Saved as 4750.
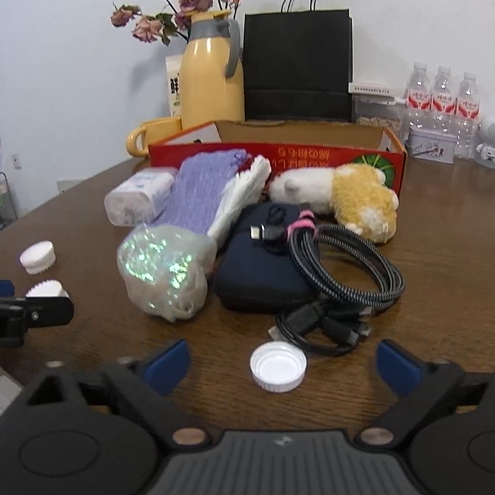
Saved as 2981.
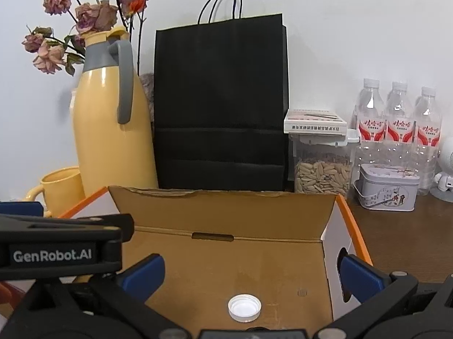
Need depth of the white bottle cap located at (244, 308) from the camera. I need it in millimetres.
235 mm
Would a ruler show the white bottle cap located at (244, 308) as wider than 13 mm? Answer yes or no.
yes
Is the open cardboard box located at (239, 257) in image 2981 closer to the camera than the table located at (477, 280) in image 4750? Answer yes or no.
no
